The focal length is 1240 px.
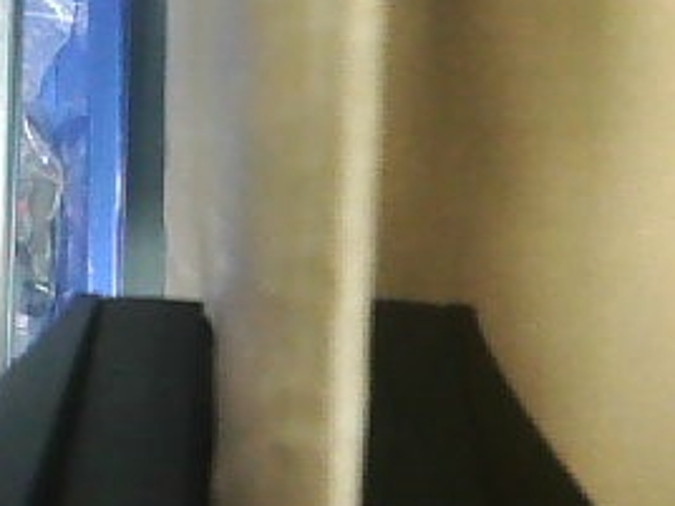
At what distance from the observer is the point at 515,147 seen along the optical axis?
0.327 meters

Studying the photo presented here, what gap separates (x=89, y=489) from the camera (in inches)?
3.53

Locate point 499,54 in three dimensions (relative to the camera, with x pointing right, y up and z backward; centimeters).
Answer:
(4.3, 5.3, -32.5)

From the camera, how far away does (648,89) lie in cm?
33.0

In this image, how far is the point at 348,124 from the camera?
81 mm

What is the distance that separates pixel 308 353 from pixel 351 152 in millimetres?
15

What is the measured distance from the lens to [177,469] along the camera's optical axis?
0.092 metres

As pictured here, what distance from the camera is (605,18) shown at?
1.072ft

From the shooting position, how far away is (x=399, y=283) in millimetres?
330

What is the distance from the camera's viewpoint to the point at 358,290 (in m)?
0.087

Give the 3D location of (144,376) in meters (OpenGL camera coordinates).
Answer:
(-0.016, -0.010, -0.101)

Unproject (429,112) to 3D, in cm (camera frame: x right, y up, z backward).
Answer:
(2.4, 3.7, -32.5)

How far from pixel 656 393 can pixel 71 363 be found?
0.263m

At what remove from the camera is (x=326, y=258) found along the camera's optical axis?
8.5cm
